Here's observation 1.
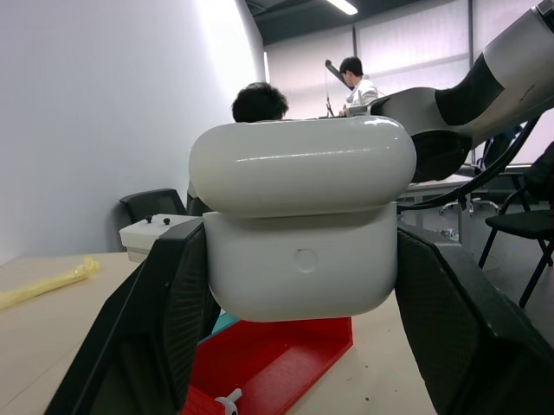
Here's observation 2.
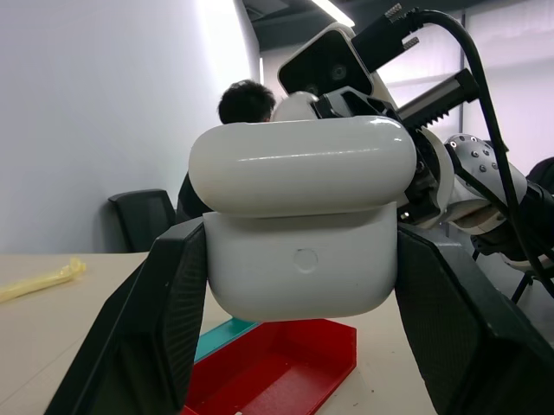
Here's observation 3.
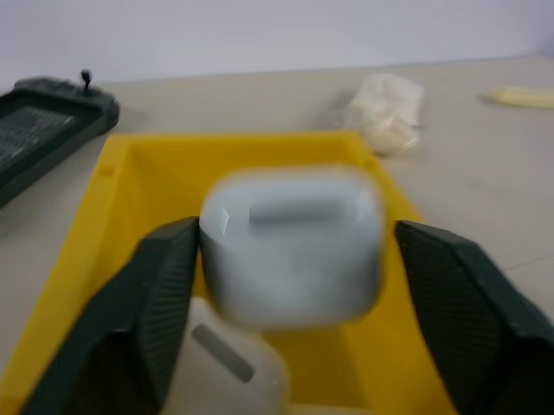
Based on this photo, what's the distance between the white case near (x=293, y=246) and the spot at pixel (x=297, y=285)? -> 1.1 cm.
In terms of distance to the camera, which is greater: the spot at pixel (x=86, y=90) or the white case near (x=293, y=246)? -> The spot at pixel (x=86, y=90).
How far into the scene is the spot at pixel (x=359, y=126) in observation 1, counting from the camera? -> 7.9 cm.
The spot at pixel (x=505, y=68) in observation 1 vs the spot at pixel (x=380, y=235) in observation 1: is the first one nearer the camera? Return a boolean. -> False
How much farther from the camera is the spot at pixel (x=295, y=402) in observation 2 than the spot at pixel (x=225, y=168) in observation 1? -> 20.3 cm.
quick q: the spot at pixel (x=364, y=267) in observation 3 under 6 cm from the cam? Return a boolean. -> False
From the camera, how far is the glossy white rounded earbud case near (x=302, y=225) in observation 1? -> 8.7 cm.
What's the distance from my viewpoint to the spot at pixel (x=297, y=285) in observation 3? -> 8.9 cm.
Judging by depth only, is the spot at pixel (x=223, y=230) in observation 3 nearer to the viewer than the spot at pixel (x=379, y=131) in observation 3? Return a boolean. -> True
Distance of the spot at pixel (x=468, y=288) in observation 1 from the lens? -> 6.3 cm.
